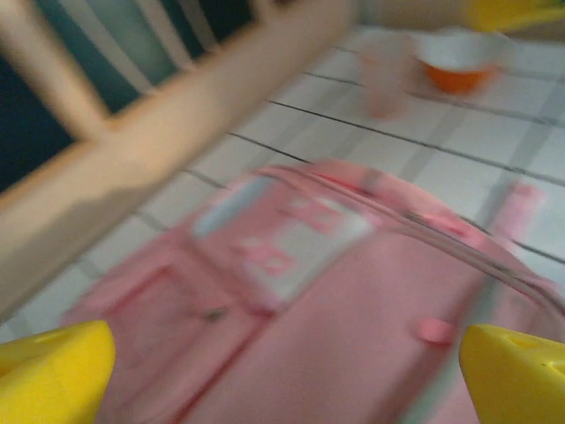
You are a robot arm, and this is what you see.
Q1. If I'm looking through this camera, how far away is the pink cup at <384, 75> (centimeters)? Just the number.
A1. 45.7

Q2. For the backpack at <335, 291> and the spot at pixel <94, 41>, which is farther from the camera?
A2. spot at pixel <94, 41>

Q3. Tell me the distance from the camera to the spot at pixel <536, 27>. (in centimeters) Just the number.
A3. 57.5

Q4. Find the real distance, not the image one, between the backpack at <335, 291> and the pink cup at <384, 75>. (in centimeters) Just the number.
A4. 33.4

